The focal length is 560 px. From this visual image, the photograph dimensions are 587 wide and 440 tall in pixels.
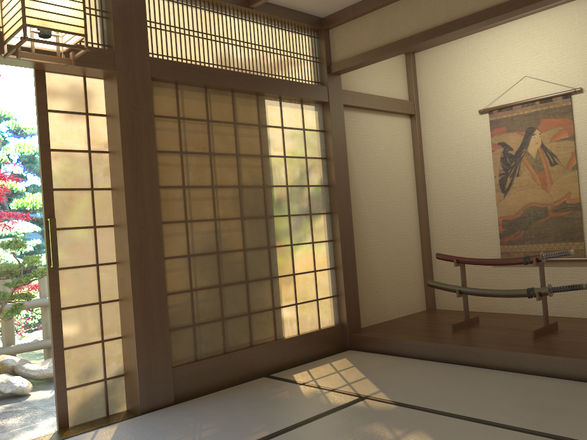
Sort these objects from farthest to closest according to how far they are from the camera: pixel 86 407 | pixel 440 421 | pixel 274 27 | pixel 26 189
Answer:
pixel 26 189 > pixel 274 27 > pixel 86 407 > pixel 440 421

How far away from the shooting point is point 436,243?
5.98 m

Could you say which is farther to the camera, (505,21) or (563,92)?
(505,21)

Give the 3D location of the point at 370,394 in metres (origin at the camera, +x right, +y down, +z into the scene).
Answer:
(0.50, 1.13, 3.65)

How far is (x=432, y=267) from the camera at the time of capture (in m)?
6.02

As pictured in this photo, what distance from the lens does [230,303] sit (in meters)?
4.28

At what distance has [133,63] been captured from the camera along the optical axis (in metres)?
3.74

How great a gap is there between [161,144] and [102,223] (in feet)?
2.26

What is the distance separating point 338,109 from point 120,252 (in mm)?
2438

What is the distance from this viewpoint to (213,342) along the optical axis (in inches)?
163

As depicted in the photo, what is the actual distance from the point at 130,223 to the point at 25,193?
21.3 ft

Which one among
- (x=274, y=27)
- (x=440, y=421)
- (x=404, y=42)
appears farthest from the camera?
(x=274, y=27)

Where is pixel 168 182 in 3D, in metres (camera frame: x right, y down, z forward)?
(-0.88, -0.26, 3.98)

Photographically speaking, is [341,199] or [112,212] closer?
[112,212]

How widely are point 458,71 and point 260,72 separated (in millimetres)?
2235

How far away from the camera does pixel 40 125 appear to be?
137 inches

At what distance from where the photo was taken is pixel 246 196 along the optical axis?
4454 millimetres

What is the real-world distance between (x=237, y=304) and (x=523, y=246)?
2.78 m

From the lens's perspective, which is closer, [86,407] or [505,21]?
[86,407]

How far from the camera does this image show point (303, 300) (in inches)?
189

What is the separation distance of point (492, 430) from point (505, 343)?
1.43 m

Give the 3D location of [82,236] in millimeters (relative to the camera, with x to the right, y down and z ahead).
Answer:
(-1368, 109, 3639)

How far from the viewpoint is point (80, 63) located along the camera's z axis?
3.50 metres
